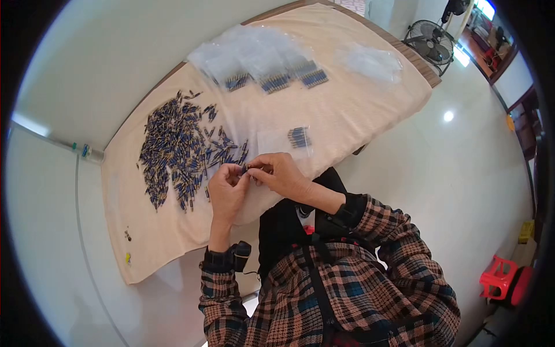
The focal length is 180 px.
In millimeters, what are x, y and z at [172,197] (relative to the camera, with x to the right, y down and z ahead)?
(-289, 57, 423)

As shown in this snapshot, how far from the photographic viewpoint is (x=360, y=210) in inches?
11.60

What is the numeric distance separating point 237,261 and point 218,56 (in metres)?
0.519

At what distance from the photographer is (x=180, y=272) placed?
77.0 centimetres

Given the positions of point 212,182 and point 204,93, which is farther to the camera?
point 204,93

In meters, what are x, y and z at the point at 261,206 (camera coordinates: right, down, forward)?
(-0.034, 0.064, 0.379)

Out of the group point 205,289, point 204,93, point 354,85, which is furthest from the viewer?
point 204,93

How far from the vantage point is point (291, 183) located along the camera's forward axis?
30.6cm

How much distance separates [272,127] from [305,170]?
4.97 inches

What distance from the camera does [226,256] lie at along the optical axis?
31.8cm

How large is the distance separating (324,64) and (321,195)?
35.8cm

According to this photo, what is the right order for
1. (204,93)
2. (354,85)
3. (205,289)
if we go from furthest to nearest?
(204,93)
(354,85)
(205,289)

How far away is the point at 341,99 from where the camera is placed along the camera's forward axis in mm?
379

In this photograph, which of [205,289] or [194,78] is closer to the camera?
[205,289]

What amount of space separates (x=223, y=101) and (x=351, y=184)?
115.2cm

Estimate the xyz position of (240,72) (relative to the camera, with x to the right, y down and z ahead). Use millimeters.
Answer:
(-102, -288, 420)

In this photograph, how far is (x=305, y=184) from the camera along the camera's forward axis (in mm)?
314

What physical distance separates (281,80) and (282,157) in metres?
0.227

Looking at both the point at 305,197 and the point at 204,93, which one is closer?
the point at 305,197

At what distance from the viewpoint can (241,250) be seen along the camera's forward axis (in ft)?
1.058

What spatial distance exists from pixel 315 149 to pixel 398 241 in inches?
9.97

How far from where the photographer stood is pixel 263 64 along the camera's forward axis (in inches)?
15.45

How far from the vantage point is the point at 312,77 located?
0.401 meters
